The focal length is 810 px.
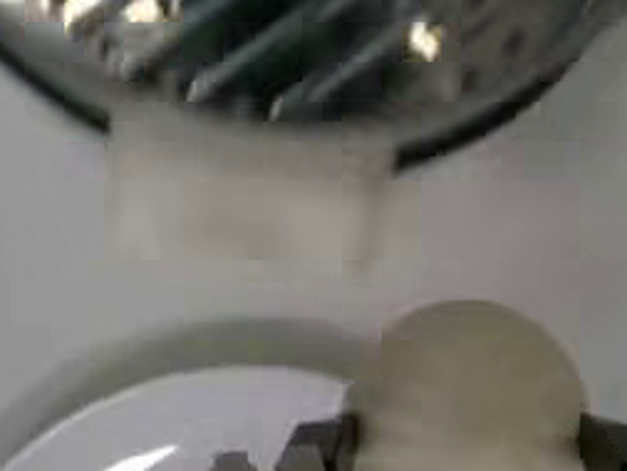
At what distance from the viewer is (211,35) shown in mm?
314

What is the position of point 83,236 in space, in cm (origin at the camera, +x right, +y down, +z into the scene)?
(-11.9, 0.1, 44.9)

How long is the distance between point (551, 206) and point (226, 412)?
21.6 cm

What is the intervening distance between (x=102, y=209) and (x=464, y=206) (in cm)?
19.8

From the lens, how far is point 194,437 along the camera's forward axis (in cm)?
42.0

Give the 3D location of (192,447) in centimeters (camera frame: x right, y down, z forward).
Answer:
(-5.9, 10.7, 42.1)

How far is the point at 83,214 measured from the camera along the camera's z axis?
45.1cm

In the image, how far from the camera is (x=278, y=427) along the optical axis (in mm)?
421

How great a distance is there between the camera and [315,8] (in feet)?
1.043

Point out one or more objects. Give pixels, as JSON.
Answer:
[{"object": "held baozi", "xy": [467, 405]}]

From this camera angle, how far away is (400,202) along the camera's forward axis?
0.461 meters

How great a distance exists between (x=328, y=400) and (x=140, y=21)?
0.207 meters

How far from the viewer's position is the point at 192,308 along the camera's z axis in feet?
1.466

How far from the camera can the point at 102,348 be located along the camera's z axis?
442 mm

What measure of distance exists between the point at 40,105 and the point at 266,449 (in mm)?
218
